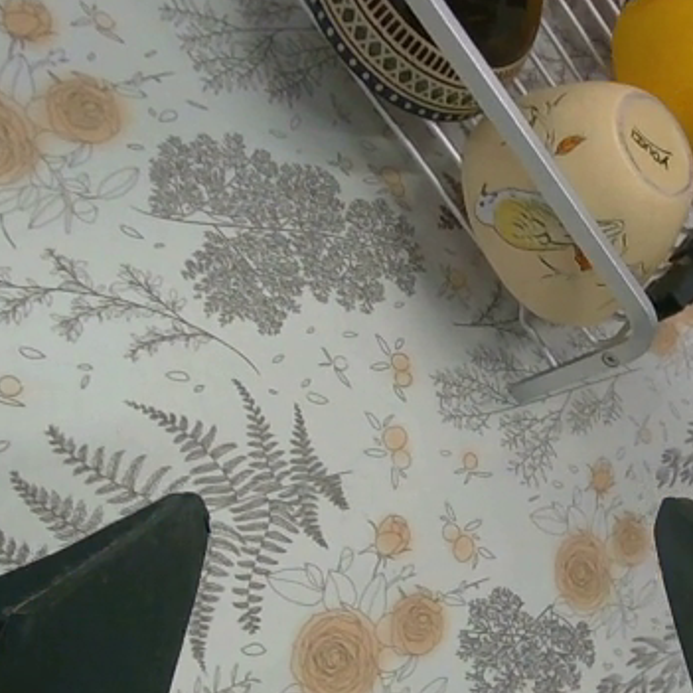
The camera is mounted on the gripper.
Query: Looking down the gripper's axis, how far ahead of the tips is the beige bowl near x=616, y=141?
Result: About 8.1 in
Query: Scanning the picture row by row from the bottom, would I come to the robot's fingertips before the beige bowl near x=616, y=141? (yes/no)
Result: Yes
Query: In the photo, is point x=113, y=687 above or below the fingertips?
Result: Below
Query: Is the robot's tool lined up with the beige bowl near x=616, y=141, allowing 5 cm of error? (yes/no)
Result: No
